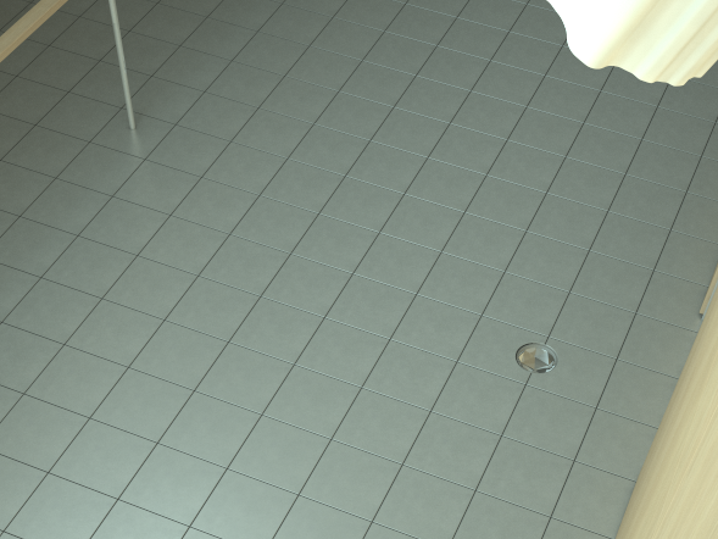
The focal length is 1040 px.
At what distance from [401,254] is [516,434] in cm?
121

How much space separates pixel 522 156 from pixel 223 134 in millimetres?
1556

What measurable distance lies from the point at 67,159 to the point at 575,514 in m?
3.20

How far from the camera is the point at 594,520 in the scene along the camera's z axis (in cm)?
408

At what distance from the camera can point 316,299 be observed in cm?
499

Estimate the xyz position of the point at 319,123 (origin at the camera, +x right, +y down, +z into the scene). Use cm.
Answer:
(-21, -72, 601)

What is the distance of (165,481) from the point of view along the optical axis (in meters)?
4.16

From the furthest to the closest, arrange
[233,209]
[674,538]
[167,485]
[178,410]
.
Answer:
[233,209]
[178,410]
[167,485]
[674,538]

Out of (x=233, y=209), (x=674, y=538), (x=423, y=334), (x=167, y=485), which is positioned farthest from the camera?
(x=233, y=209)

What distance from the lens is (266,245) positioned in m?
5.27

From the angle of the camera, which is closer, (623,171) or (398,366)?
(398,366)

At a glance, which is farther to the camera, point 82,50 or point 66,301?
point 82,50

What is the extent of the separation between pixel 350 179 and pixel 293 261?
2.21 ft

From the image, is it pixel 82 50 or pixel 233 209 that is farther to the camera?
pixel 82 50

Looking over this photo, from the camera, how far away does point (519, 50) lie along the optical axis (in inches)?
260

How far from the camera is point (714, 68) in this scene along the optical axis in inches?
257

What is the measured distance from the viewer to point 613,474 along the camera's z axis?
426cm

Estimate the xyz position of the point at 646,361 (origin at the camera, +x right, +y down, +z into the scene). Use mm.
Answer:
(1291, 397, 4765)

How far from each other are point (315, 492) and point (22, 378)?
140cm

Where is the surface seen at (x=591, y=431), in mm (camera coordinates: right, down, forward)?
(994, 659, 4441)

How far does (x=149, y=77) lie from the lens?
6.27m

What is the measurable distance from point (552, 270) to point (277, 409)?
61.8 inches

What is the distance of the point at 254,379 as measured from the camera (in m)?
4.60
